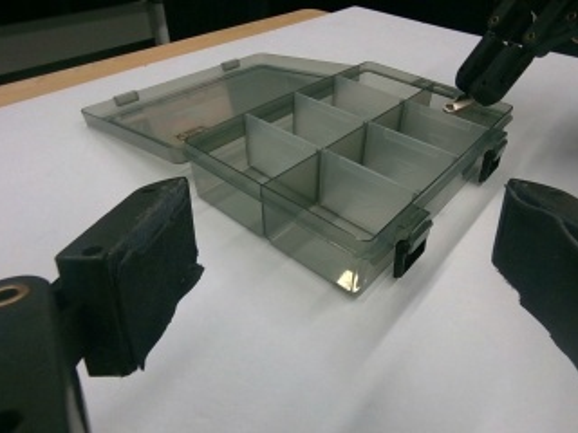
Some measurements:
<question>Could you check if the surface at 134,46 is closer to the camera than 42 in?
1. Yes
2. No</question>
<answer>2</answer>
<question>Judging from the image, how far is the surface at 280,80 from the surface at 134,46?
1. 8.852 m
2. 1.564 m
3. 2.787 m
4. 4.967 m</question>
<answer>2</answer>
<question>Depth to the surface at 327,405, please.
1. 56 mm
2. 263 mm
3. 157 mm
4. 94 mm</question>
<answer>3</answer>
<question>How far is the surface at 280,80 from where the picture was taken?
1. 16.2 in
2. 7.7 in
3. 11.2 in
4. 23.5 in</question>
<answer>1</answer>
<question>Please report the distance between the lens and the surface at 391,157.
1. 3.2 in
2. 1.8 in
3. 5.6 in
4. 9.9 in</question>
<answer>4</answer>
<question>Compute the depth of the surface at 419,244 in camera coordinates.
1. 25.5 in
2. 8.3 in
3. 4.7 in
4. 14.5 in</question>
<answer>2</answer>
